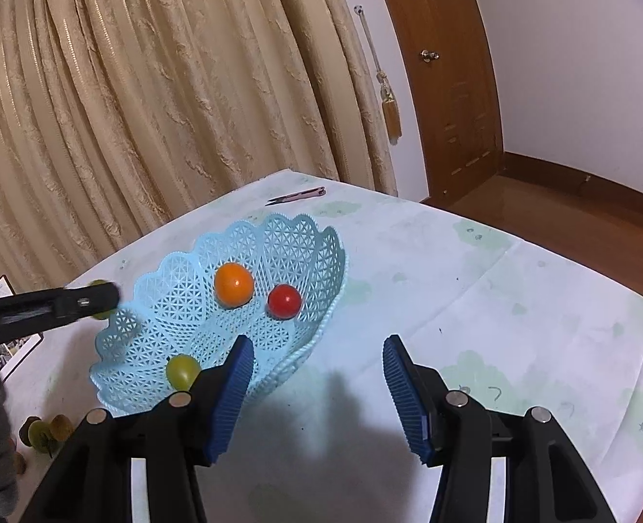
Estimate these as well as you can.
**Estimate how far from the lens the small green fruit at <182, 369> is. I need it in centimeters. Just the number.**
18.1

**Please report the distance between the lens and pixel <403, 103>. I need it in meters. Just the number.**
1.277

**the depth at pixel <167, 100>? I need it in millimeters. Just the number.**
745

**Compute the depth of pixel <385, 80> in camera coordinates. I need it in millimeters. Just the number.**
1153

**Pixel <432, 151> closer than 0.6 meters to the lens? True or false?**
false

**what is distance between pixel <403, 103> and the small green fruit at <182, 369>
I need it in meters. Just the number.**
1.477

